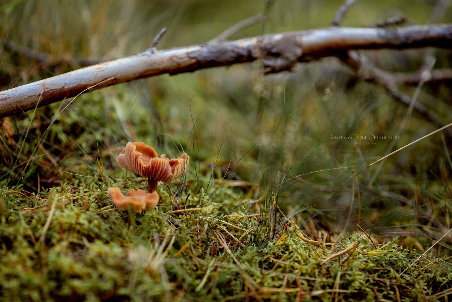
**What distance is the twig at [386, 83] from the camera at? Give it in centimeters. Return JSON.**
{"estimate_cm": 31.1}

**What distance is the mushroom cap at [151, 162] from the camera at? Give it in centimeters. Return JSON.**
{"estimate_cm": 17.8}

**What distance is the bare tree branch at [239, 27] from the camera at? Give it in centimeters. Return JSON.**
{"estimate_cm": 28.1}

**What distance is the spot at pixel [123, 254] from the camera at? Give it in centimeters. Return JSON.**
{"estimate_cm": 15.4}

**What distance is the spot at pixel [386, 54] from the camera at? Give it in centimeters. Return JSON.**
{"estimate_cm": 40.0}

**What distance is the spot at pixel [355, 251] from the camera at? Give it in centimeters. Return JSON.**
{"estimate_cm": 18.7}

